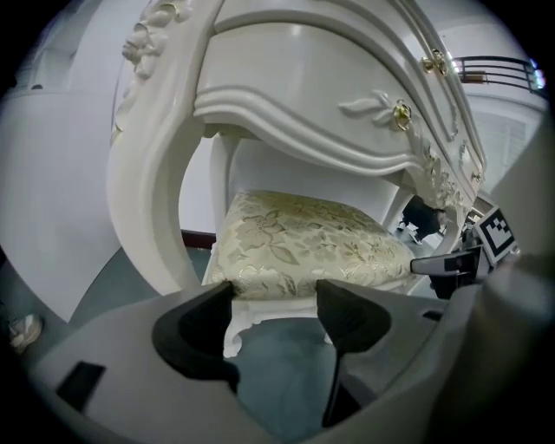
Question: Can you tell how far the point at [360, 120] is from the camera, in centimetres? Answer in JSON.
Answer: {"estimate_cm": 7.0}

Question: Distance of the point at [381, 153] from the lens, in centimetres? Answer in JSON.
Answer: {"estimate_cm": 8.5}

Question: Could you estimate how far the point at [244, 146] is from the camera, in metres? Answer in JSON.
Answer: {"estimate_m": 0.454}

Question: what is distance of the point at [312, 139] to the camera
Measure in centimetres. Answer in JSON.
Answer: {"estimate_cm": 7.6}

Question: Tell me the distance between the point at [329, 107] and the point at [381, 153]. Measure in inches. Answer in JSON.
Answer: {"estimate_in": 2.3}

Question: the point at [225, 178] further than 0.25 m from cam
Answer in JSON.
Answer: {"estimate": true}

